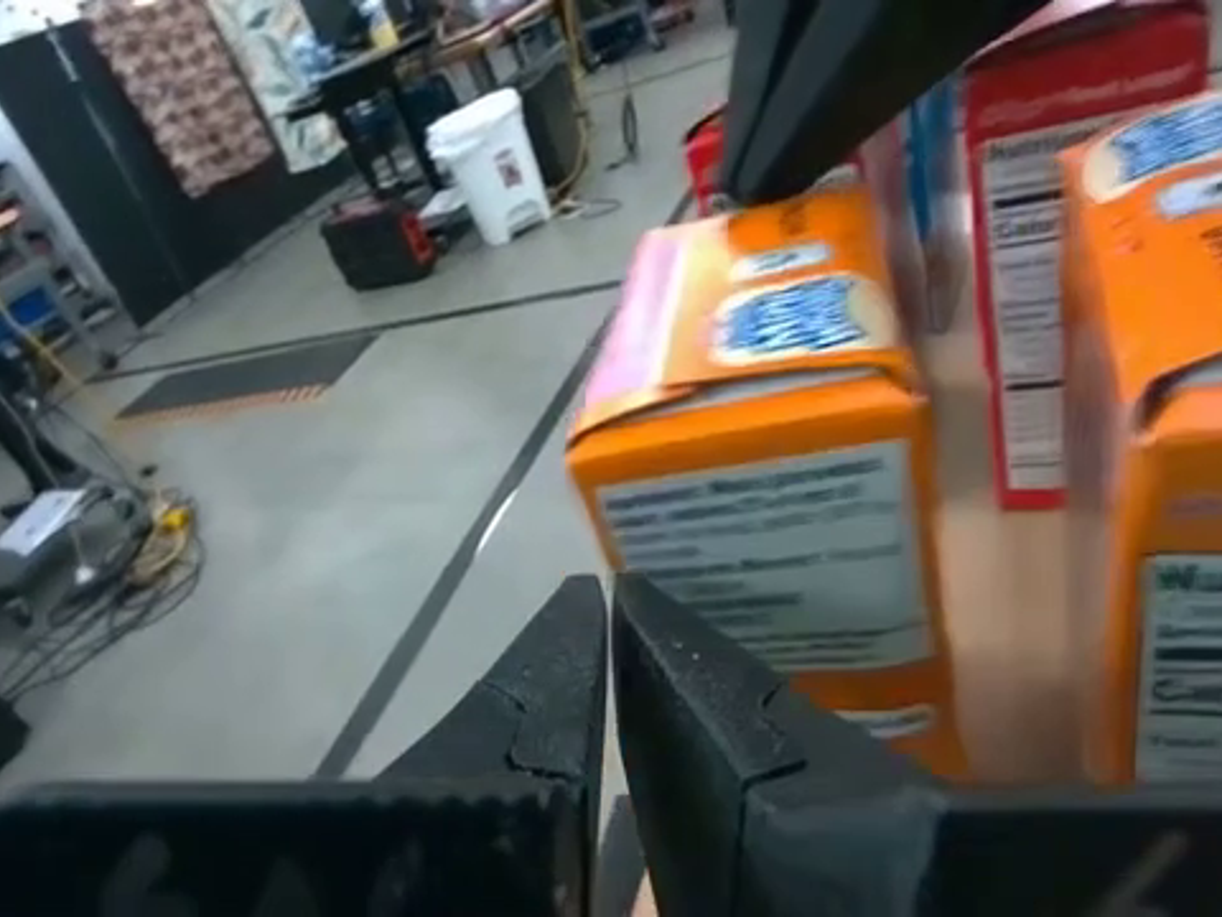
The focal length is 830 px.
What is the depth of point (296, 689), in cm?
185.5
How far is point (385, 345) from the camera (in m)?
3.368
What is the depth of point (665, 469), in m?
0.094
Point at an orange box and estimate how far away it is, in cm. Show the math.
Position in the image: (747, 459)
Edge pixels: (610, 556), (932, 468)
Size in pixels = √((932 − 610)² + (556 − 468)²) = 334 px
True size ≈ 3.7 cm
Distance from the camera = focal length × true size ÷ size in pixels = 830 × 3.7 ÷ 334 = 9.2 cm
